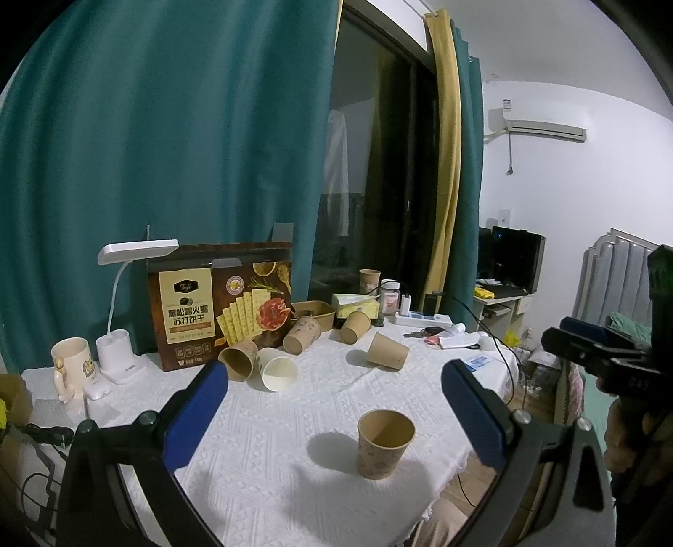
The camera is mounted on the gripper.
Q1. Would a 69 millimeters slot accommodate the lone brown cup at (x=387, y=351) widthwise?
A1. no

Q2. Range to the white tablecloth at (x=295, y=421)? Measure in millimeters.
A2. 383 millimeters

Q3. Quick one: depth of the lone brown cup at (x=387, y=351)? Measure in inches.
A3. 21.2 inches

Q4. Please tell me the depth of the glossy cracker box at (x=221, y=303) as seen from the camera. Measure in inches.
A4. 19.9 inches

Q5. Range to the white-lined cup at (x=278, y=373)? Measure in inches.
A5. 18.1 inches

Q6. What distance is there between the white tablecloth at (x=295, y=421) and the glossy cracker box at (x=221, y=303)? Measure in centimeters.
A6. 28.1 centimeters

